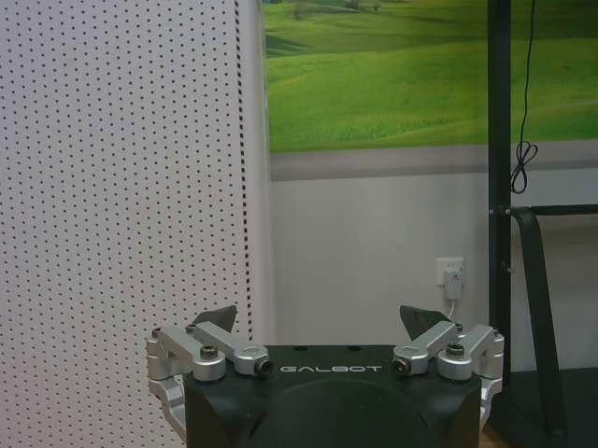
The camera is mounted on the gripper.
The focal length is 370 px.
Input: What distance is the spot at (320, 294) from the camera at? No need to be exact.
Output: around 1140 mm
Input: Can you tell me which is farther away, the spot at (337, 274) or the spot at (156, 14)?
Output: the spot at (337, 274)
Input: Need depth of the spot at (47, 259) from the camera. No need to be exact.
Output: around 598 mm
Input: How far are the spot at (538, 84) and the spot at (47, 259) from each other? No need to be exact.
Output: around 1322 mm
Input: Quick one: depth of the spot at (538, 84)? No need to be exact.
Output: around 1093 mm
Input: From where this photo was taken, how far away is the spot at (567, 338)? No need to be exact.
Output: around 1141 mm
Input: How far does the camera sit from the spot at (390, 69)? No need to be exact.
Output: around 1094 mm
